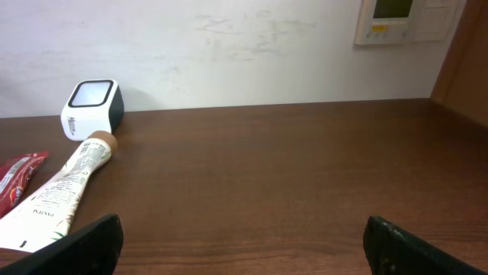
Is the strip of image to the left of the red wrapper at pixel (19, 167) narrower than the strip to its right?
yes
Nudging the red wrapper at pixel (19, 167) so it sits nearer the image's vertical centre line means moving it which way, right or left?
right
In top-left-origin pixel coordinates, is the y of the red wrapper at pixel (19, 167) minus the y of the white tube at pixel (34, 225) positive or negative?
negative
